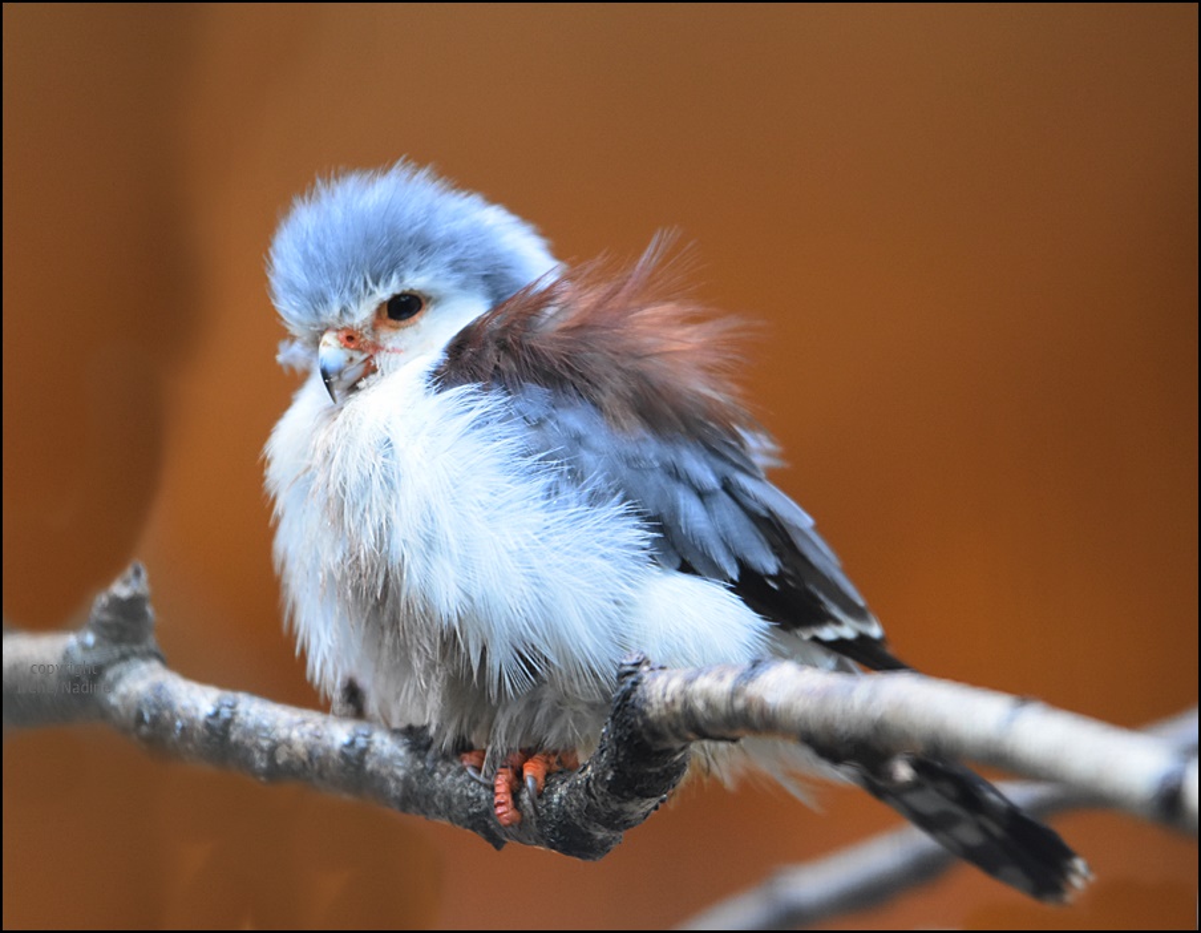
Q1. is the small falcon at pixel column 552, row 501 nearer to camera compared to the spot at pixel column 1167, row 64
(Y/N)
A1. Y.

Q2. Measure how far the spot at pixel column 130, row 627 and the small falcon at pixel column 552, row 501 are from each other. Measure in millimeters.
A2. 108 mm.

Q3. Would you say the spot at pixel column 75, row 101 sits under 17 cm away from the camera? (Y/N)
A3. N.

